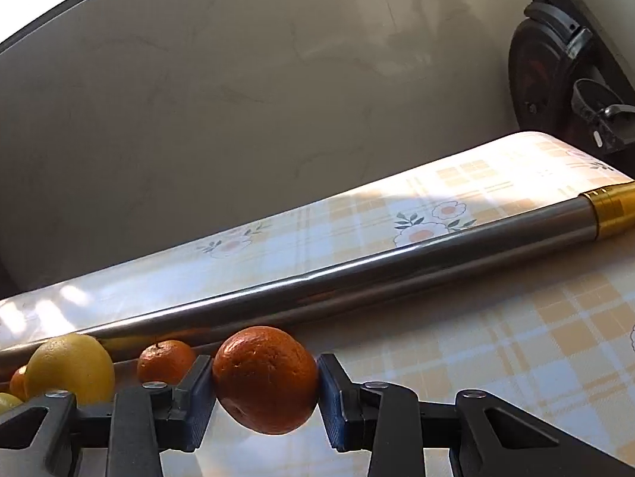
### A list sorted from nearest to farthest from the camera puts the yellow lemon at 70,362 before the dark orange mandarin at 264,376. Is that order wrong or correct?
[a] correct
[b] wrong
b

### Suppose a detector swapped the horizontal pixel positions of the dark orange mandarin at 264,376 and the yellow lemon, with x growing rightward. Would the x-value it gives the yellow lemon be too small or too large?
[a] too small
[b] too large
b

### Would rotating the camera to the left push the yellow lemon further from the centre of view?
[a] yes
[b] no
b

